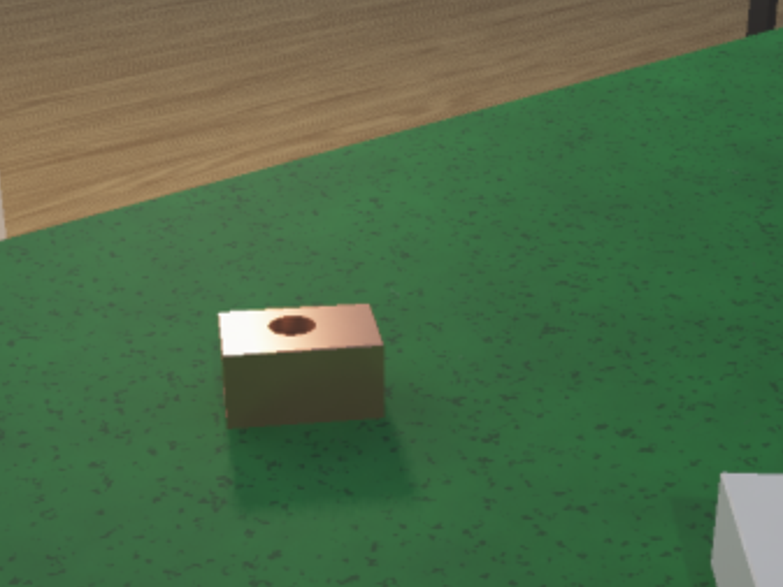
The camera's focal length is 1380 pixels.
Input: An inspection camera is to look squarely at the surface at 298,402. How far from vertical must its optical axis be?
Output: Approx. 90 deg.
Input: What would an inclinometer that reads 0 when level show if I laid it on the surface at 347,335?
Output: Approx. 1 deg.
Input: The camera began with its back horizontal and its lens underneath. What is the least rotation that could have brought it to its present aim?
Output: Approx. 66 deg.
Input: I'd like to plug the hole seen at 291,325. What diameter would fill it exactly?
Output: Approx. 0.020 m.
